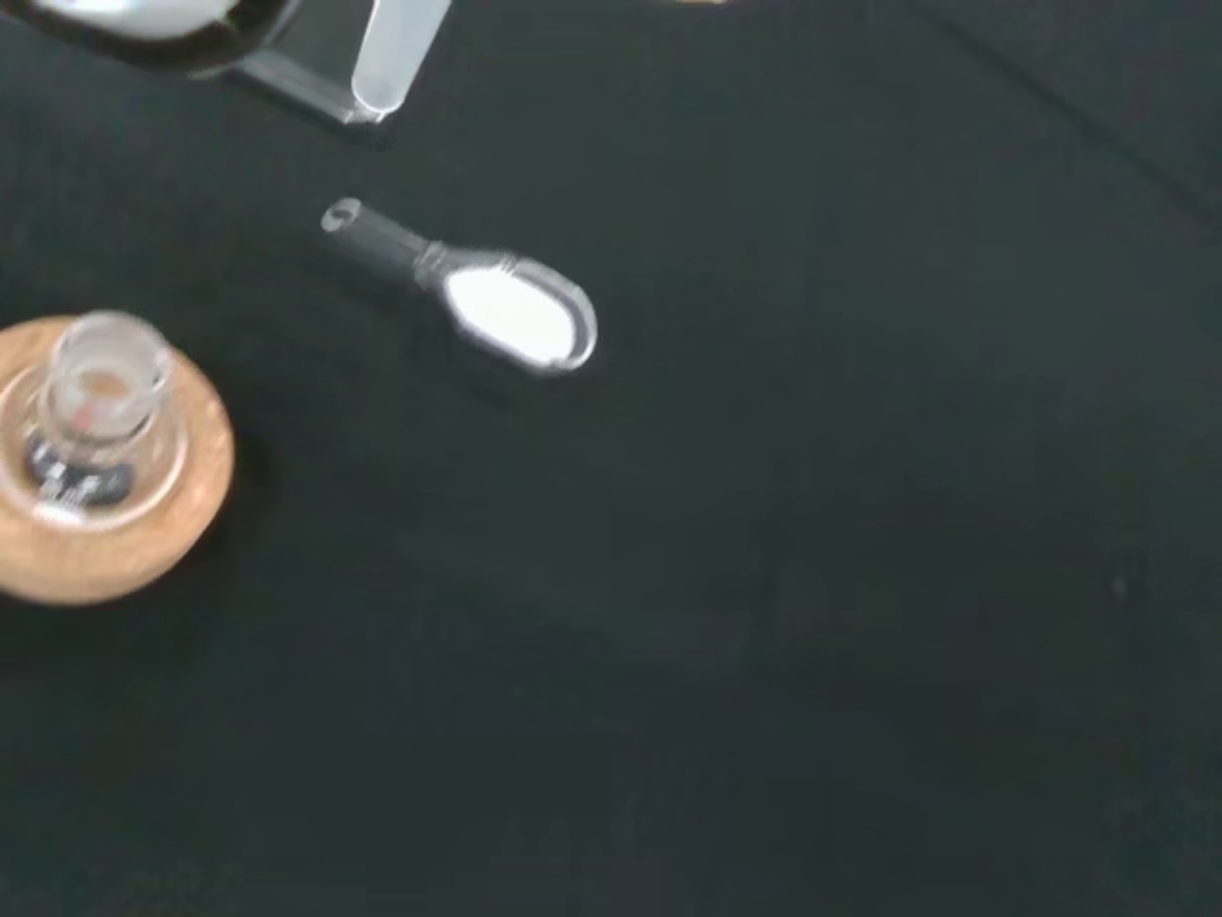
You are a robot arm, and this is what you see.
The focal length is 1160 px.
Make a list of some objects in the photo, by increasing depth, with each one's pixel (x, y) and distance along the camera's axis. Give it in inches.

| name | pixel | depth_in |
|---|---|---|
| glass flask | [94, 436] | 11.7 |
| round cork stand | [39, 562] | 12.3 |
| white plastic spatula | [520, 310] | 17.4 |

